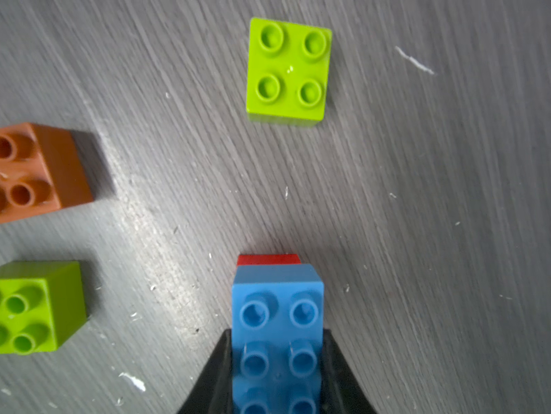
**Which one is closer to the lens, the surface at (x=19, y=303) or the blue brick at pixel (x=278, y=315), in this image? Answer in JSON.**
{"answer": "blue brick at pixel (x=278, y=315)"}

**Give an estimate of the distance between the surface at (x=281, y=312) and the surface at (x=542, y=103). In metres, please. Answer in JSON.**
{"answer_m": 0.165}

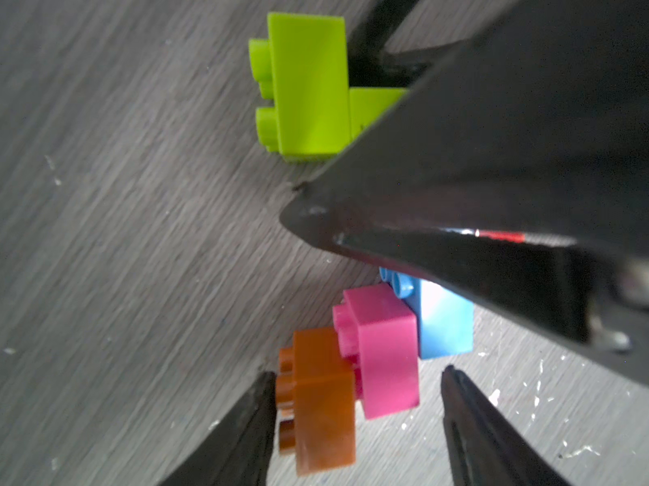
**Give an estimate of the distance between the pink brick at pixel (x=382, y=349) and the orange brick at pixel (x=323, y=403). In metres, please. Answer in JSON.**
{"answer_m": 0.023}

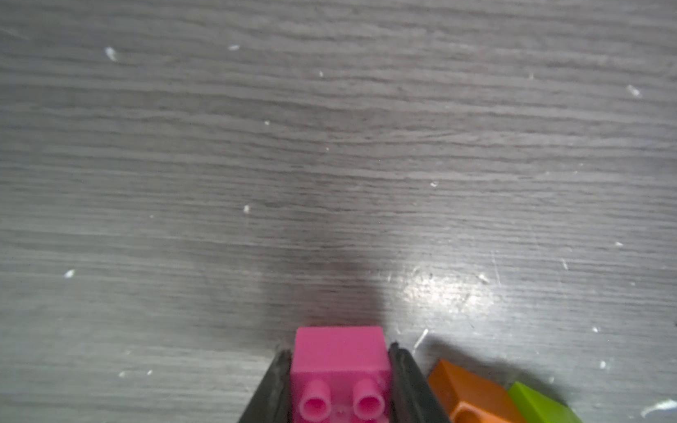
**Give an estimate of the distance between the surface at (x=35, y=259) and the lime green square brick at pixel (x=555, y=422). In metres, please. Answer in JSON.**
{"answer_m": 0.191}

